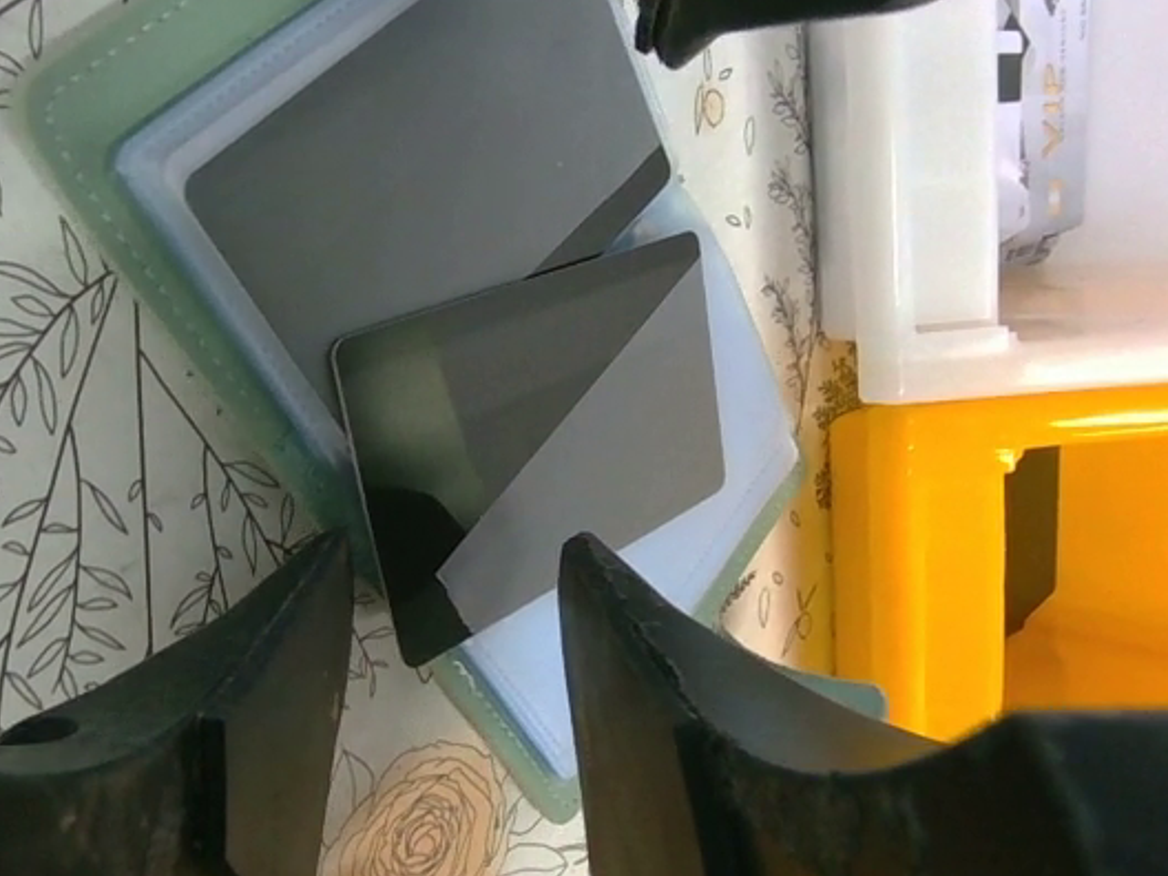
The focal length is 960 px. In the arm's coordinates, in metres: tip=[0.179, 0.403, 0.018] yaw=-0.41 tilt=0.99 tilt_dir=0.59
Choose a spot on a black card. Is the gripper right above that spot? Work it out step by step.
Black card: at (505, 416)
Spot straight below the gripper: (432, 550)
Error right in the image ~ 0.015 m
Error up in the image ~ 0.021 m
Image right, in the arm's axes = (cos(yaw), sin(yaw)) = (cos(-0.41), sin(-0.41)) = (0.917, -0.399)
Image up, in the arm's axes = (-sin(yaw), cos(yaw)) = (0.399, 0.917)
Move = error right * image right + error up * image up = 0.015 * (0.917, -0.399) + 0.021 * (0.399, 0.917) = (0.022, 0.013) m
Goal = tip + move = (0.179, 0.403) + (0.022, 0.013) = (0.201, 0.416) m
Length of the move = sqrt(0.022**2 + 0.013**2) = 0.026 m
Lined up (within 0.02 m)? 0.026 >= 0.02, so no
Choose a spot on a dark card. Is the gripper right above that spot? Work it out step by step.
Dark card: at (394, 173)
Spot straight below the gripper: (432, 550)
Error right in the image ~ -0.007 m
Error up in the image ~ 0.058 m
Image right, in the arm's axes = (cos(yaw), sin(yaw)) = (cos(-0.41), sin(-0.41)) = (0.917, -0.399)
Image up, in the arm's axes = (-sin(yaw), cos(yaw)) = (0.399, 0.917)
Move = error right * image right + error up * image up = -0.007 * (0.917, -0.399) + 0.058 * (0.399, 0.917) = (0.017, 0.056) m
Goal = tip + move = (0.179, 0.403) + (0.017, 0.056) = (0.196, 0.459) m
Length of the move = sqrt(0.017**2 + 0.056**2) = 0.059 m
Lined up (within 0.02 m)? 0.059 >= 0.02, so no
